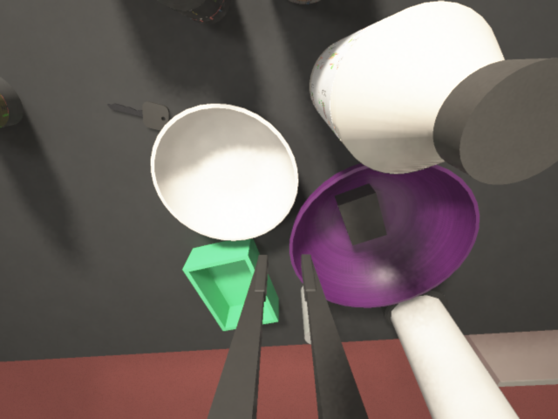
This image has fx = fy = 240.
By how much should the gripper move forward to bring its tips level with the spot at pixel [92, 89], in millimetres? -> 147 mm
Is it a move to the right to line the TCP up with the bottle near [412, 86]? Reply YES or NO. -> YES
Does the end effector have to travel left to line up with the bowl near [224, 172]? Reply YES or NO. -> YES
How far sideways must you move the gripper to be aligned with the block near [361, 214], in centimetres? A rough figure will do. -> right by 8 cm
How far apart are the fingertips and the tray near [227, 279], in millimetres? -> 235 mm
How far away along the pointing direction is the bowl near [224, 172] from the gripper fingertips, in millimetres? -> 143 mm
